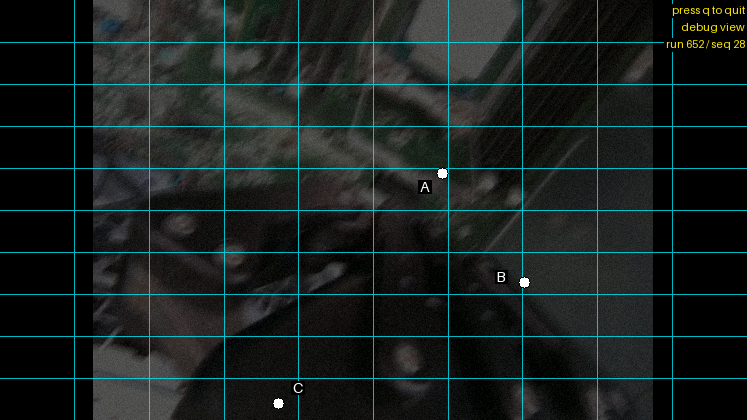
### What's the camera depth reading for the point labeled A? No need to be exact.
Somewhere near 209 mm.

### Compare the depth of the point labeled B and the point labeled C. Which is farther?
The point labeled B is farther.

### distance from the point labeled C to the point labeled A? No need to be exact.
175 mm

